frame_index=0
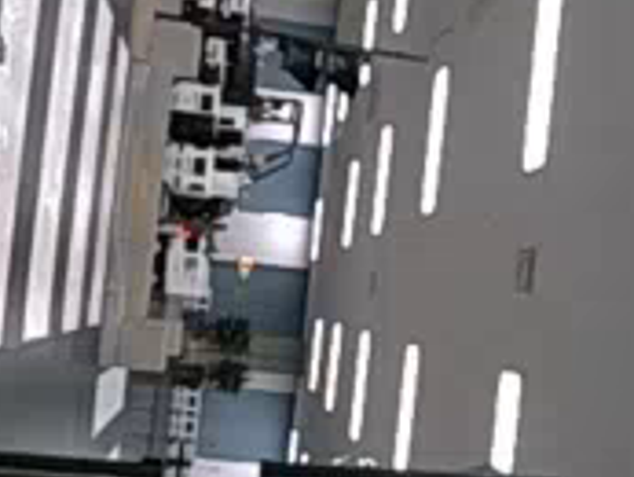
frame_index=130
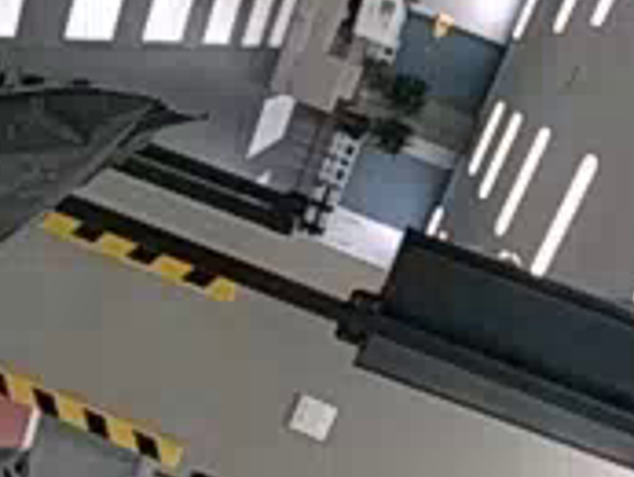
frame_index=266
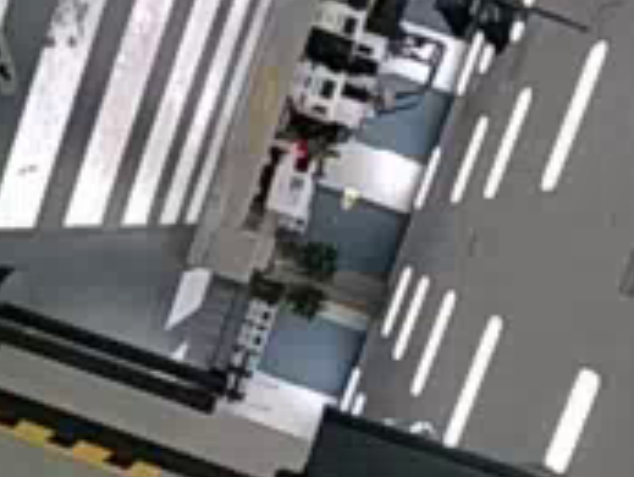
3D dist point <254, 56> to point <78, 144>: 11.4 ft.
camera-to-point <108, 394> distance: 8.3 ft.
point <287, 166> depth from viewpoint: 27.1 ft.
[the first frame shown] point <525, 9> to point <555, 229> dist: 5.2 ft.
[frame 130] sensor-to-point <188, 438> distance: 8.1 ft.
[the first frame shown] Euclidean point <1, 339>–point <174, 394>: 18.8 ft.
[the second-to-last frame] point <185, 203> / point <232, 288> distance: 1.2 ft.
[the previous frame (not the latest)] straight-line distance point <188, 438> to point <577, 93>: 17.9 ft.
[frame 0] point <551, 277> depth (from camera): 13.1 ft.
